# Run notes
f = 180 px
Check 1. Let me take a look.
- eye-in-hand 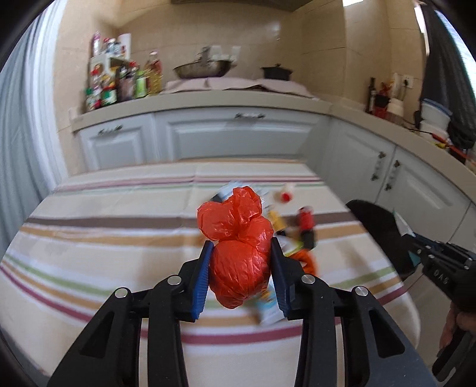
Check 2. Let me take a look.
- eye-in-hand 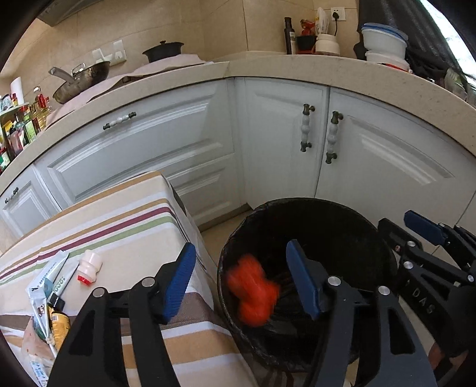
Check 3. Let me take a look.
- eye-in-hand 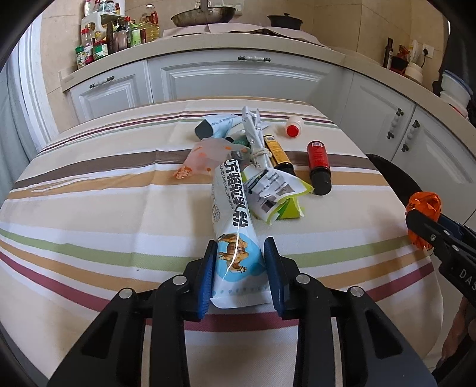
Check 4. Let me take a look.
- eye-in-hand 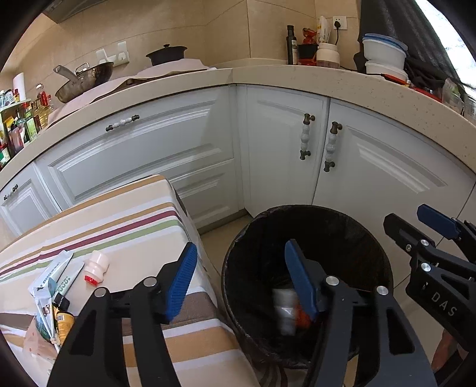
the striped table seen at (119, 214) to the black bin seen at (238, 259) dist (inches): 7.9
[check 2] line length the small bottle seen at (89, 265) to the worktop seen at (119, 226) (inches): 3.0
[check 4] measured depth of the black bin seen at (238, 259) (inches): 10.8
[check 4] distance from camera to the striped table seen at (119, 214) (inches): 9.4
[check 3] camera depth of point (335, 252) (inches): 5.0
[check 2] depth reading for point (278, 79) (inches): 15.4
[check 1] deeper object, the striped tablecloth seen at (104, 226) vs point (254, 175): point (254, 175)
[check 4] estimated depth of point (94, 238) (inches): 7.9
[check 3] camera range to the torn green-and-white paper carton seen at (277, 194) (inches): 5.1
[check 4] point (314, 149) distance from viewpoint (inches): 16.1
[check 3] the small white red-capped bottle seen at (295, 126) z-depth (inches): 9.2
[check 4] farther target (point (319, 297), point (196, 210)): point (196, 210)
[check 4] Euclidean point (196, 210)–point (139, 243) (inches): 25.1
